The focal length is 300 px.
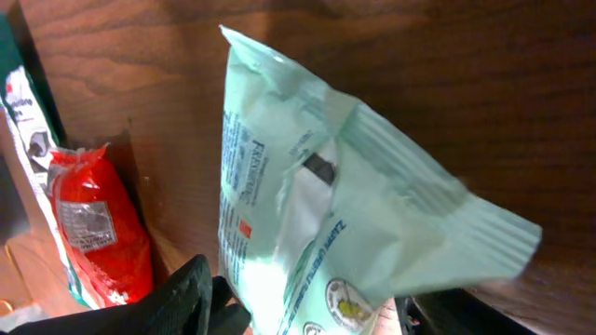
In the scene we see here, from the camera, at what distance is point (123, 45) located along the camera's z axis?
0.15 meters

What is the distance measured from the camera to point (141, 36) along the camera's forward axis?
0.464 feet

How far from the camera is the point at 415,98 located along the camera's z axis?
0.253ft

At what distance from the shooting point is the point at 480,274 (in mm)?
70

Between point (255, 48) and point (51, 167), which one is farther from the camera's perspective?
point (51, 167)

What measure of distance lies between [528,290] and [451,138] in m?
0.04

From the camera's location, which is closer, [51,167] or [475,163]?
[475,163]

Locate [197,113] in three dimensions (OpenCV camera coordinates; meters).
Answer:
(-0.043, -0.023, 0.133)

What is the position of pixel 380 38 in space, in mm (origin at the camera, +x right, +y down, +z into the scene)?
(22, -33, 78)

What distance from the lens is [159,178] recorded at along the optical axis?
17.2 cm

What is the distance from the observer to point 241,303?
12.1 centimetres

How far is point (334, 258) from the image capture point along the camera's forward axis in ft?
0.24

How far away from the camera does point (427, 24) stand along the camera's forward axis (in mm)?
71

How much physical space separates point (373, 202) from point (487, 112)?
33 millimetres

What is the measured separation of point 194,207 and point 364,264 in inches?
4.44

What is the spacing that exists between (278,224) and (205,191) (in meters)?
0.08
